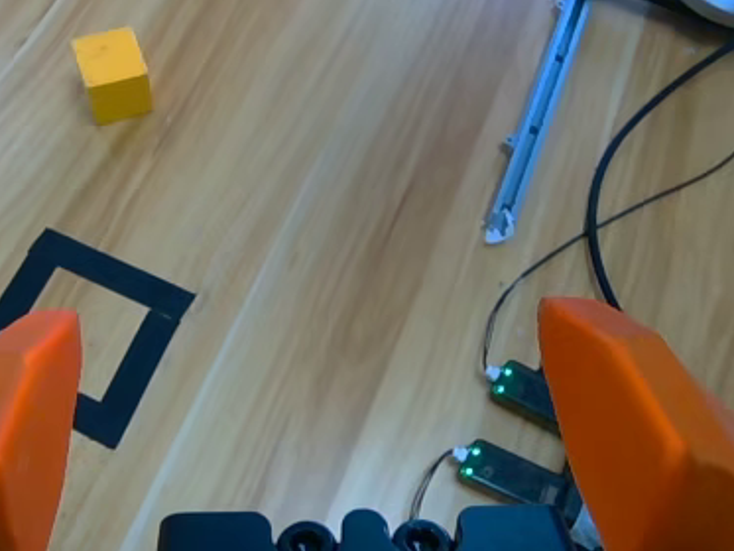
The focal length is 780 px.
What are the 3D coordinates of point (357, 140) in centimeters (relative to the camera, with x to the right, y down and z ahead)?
(-0.8, -8.9, 51.9)

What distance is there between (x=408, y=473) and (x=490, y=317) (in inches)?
4.30

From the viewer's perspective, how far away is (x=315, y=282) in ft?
1.539

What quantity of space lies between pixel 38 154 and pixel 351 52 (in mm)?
226

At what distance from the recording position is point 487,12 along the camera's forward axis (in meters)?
0.589

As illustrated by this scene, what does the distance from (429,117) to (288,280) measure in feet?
0.522

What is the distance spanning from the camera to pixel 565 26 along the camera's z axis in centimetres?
57.5

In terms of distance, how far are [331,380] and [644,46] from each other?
354 millimetres

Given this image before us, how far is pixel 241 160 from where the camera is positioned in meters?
0.496

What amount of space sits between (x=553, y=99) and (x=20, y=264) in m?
0.366

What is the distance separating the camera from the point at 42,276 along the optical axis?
43.7cm

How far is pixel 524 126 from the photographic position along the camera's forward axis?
20.92 inches

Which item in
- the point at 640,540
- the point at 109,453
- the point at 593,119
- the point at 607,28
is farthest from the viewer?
the point at 607,28

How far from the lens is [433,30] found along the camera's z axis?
0.573 meters

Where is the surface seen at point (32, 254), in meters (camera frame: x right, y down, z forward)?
(-0.200, -0.013, 0.442)

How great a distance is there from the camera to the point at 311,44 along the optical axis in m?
0.547

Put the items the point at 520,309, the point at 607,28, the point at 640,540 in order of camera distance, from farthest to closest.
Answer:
the point at 607,28 > the point at 520,309 > the point at 640,540

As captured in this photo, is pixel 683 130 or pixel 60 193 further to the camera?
pixel 683 130

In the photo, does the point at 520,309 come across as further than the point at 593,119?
No

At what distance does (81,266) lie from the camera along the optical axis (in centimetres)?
44.4

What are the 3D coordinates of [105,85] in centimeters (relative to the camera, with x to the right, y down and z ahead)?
(-15.9, -11.6, 45.8)

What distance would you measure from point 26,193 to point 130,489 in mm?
195
